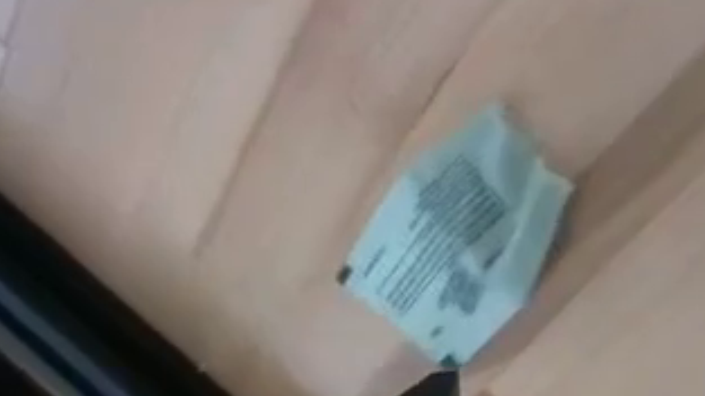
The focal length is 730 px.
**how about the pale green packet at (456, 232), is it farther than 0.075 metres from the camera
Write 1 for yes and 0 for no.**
1

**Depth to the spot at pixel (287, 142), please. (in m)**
About 0.165 metres.

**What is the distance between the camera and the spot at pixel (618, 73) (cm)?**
About 12.6 centimetres.

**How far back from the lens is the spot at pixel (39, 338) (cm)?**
About 19.9 centimetres.

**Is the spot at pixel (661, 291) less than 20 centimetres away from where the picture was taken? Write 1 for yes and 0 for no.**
1

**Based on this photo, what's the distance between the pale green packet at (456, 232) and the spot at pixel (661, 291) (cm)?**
About 4.2 centimetres.

